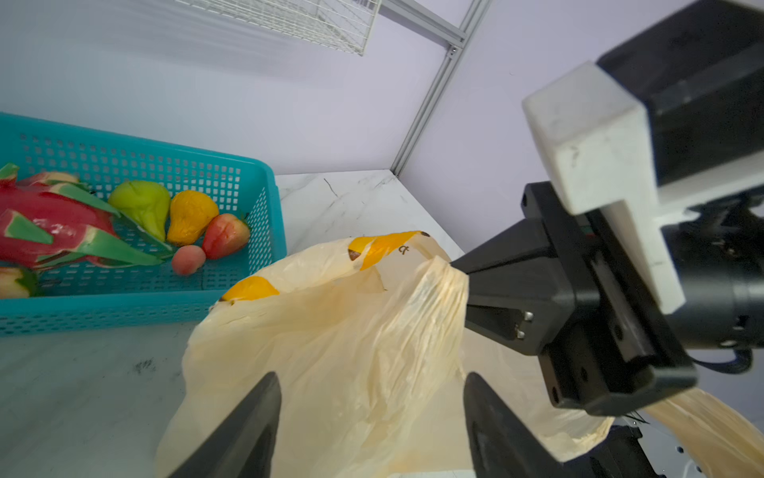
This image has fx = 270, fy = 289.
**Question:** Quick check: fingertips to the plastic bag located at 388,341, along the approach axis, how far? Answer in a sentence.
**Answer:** In the gripper's forward direction, the gap from the tips to the plastic bag located at 388,341 measures 3.2 centimetres.

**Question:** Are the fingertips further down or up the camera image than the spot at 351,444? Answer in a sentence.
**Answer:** In the camera image, the fingertips appear further up.

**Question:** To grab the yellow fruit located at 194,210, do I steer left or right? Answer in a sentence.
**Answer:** The side of the gripper that the yellow fruit located at 194,210 is on is the left.

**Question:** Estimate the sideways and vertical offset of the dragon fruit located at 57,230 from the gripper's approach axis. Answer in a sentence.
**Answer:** The in-plane displacement from the gripper axis to the dragon fruit located at 57,230 amounts to 34.5 centimetres to the left and 3.8 centimetres down.

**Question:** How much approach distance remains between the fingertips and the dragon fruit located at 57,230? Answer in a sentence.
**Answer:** The along-axis distance from the fingertips to the dragon fruit located at 57,230 works out to 20.7 centimetres.

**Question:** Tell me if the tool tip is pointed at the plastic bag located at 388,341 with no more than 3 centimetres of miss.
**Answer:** Yep

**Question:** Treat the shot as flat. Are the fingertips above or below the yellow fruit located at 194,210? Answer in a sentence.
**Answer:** The fingertips appear below the yellow fruit located at 194,210 in the shot.

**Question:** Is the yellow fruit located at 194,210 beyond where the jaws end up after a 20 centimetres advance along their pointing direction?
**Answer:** Yep

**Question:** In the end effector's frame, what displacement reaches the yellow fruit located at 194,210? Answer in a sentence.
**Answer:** In the gripper's own frame, the offset from the fingertips to the yellow fruit located at 194,210 is 27.1 centimetres to the left, 6.4 centimetres down and 32.5 centimetres forward.

